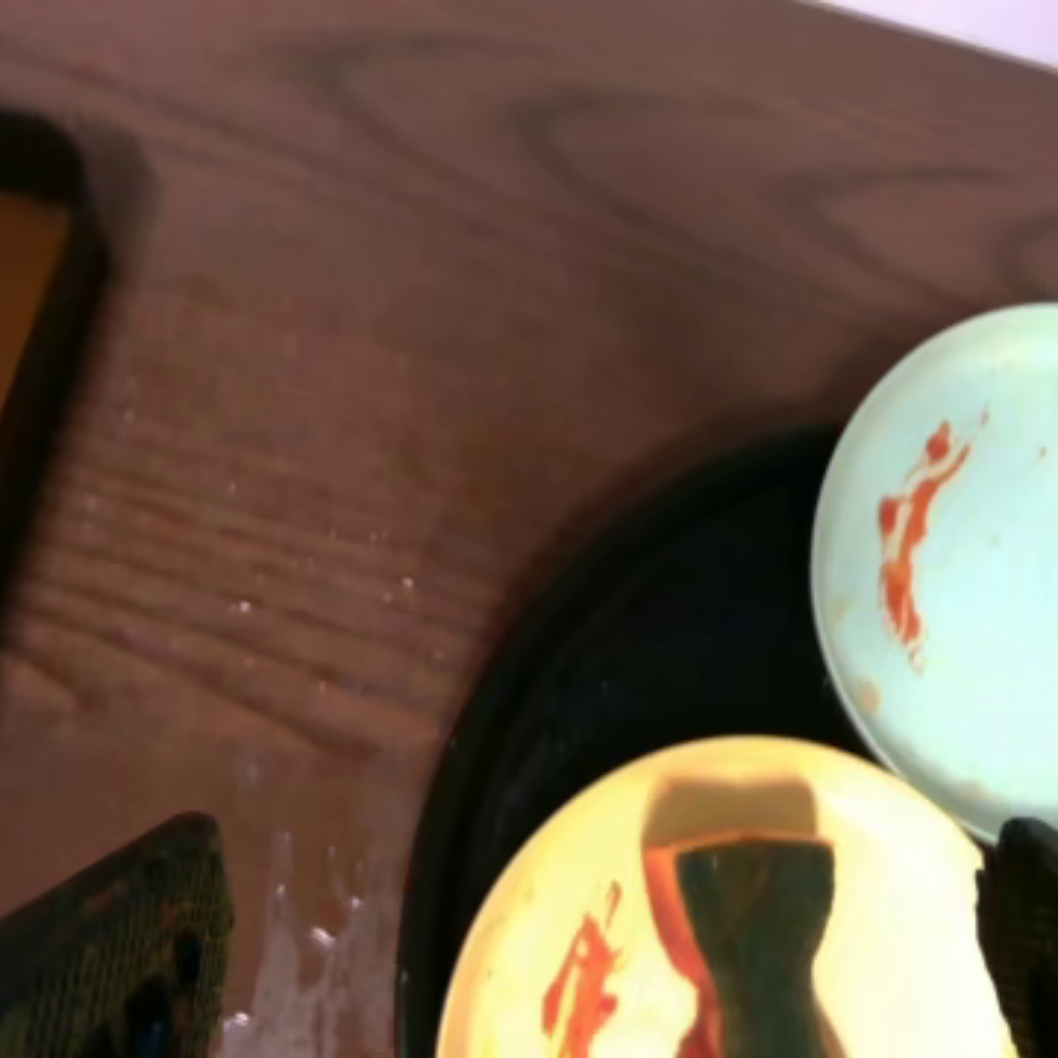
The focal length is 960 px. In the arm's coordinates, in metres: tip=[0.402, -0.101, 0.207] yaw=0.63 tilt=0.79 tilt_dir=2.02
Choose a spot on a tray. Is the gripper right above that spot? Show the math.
Tray: at (662, 656)
Where the gripper would land: (477, 847)
Offset right in the picture ≈ 0.058 m
Offset up in the picture ≈ 0.061 m
Picture right, in the arm's axes = (cos(yaw), sin(yaw)) = (cos(0.63), sin(0.63)) = (0.808, 0.589)
Picture up, in the arm's axes = (-sin(yaw), cos(yaw)) = (-0.589, 0.808)
Move = offset right × picture right + offset up × picture up = 0.058 × (0.808, 0.589) + 0.061 × (-0.589, 0.808) = (0.011, 0.083) m
New position = tip + move = (0.402, -0.101) + (0.011, 0.083) = (0.413, -0.018) m
Length of the move = √(0.011² + 0.083²) = 0.084 m
Lined up (within 0.02 m)? 0.084 ≥ 0.02, so no
